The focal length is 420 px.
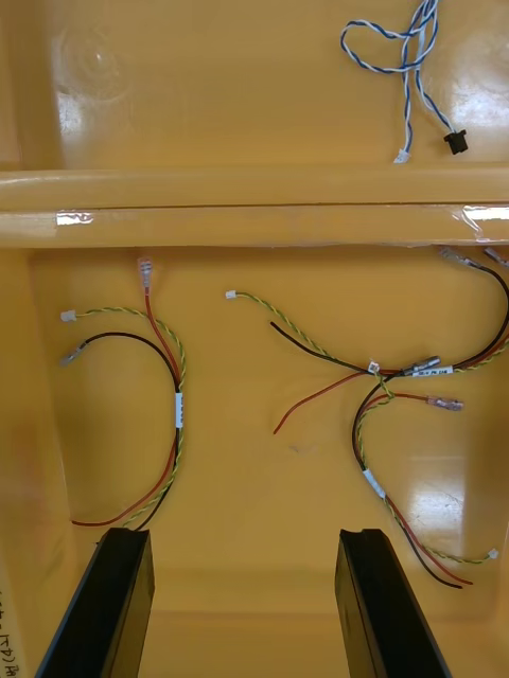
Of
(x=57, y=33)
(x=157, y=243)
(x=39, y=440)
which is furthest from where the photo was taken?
(x=39, y=440)

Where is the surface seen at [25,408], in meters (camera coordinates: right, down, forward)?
(-0.125, 0.040, 0.237)

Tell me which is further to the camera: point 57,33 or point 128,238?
point 57,33

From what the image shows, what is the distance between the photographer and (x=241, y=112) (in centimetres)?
21.5

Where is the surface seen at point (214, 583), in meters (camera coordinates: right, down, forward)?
(-0.022, 0.176, 0.298)

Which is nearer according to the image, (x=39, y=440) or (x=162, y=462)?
(x=39, y=440)

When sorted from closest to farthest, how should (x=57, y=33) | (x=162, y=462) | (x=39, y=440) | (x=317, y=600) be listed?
(x=57, y=33) → (x=39, y=440) → (x=162, y=462) → (x=317, y=600)

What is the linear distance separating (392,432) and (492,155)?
0.544 feet

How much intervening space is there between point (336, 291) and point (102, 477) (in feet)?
0.629

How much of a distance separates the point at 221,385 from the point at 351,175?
14.2 cm

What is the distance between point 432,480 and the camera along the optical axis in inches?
10.61

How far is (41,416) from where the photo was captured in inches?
9.98

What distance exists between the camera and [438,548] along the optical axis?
0.284 meters

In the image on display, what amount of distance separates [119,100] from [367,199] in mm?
142

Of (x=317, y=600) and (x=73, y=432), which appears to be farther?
(x=317, y=600)

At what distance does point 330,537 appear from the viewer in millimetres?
284

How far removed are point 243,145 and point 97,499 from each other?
24.0 cm

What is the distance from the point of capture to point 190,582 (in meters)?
0.299

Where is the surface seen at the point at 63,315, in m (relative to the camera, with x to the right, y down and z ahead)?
(-0.107, -0.014, 0.244)

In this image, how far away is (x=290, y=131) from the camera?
0.217 m

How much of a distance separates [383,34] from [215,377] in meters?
0.200

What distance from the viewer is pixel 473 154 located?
0.217 meters

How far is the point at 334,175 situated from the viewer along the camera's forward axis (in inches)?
6.48
